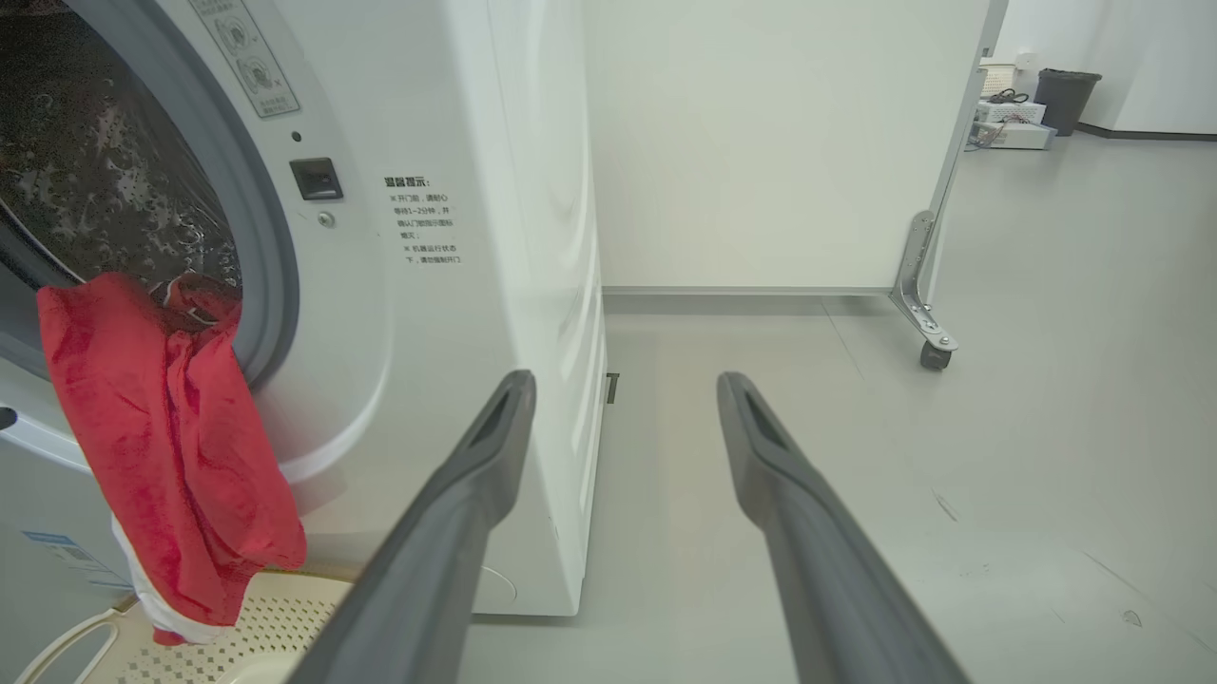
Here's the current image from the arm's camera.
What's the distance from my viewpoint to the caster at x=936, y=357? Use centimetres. Approx. 84.0 centimetres
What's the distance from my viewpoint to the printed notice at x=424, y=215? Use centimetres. Approx. 23.3 centimetres
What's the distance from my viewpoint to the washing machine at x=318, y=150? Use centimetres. Approx. 23.1 centimetres
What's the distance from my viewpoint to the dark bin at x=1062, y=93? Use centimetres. Approx. 281.6 centimetres
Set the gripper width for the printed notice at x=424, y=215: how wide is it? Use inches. Approx. 1.3 inches
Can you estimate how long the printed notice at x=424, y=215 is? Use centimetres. Approx. 4.5 centimetres
